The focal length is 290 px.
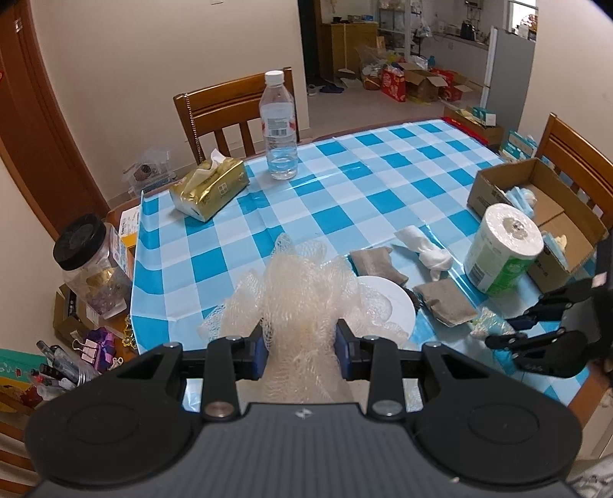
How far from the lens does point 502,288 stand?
13.62 inches

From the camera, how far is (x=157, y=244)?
493 millimetres

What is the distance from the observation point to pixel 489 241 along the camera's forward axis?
32.6cm

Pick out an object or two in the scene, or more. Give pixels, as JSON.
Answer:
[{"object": "cream mesh bath pouf", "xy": [303, 291]}]

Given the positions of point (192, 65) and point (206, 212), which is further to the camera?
point (192, 65)

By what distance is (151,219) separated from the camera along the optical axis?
1.783ft

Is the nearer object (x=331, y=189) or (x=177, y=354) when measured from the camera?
(x=177, y=354)

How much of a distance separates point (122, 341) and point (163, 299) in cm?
9.7

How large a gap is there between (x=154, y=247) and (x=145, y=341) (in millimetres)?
224

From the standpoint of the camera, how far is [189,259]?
0.463 metres

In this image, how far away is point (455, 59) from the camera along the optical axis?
331.8 centimetres

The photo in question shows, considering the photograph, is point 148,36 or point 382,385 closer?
point 382,385

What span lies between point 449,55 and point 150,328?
528.8 cm

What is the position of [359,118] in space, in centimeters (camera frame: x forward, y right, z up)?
(253.9, 55.5, 137.8)

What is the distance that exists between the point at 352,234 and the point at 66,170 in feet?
6.819

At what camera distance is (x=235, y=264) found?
1.467 feet

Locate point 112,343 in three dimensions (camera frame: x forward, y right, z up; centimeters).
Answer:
(35.0, -29.2, -12.9)

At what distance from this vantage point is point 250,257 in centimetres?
45.5
